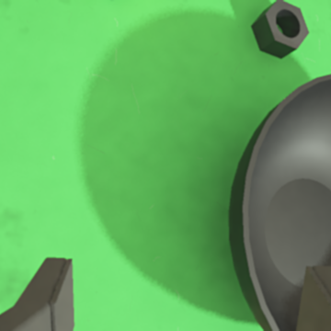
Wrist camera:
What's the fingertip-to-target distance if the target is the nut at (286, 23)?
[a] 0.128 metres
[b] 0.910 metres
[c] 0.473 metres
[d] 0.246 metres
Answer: d
